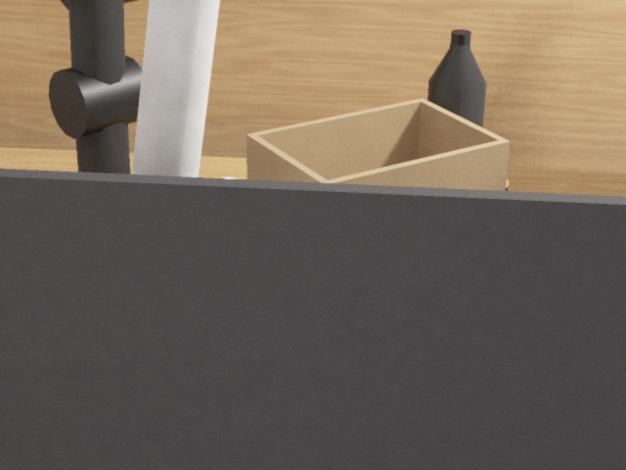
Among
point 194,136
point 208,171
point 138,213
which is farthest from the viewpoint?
point 208,171

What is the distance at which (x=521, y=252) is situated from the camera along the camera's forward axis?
119.3cm

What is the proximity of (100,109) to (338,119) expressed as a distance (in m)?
0.372

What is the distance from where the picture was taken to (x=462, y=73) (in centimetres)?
180.9

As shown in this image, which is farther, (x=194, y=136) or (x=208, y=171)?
(x=208, y=171)

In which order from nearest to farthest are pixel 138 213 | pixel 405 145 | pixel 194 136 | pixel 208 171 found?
1. pixel 138 213
2. pixel 194 136
3. pixel 405 145
4. pixel 208 171

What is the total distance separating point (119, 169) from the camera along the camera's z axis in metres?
1.915

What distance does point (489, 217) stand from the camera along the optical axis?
118.0cm

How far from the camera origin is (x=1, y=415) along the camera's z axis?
1323 millimetres

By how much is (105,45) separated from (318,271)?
2.447 feet

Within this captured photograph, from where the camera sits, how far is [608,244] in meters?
1.183

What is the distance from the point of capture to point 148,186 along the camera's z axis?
3.908ft

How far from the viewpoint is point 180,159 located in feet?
4.410

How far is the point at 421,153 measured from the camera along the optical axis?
1831 millimetres

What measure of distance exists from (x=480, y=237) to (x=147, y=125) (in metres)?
0.394

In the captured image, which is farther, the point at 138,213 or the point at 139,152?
the point at 139,152

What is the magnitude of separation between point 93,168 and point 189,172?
581 millimetres

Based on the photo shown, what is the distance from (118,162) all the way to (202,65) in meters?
0.628

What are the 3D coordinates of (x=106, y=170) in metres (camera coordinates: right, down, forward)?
(-0.323, -0.100, 1.904)

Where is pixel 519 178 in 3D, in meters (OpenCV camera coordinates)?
(0.358, -0.097, 2.110)

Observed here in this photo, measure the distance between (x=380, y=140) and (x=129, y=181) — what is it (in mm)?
665

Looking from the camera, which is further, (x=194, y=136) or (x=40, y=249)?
(x=194, y=136)

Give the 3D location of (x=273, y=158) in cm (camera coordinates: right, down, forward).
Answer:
(-5.3, -10.2, 161.9)
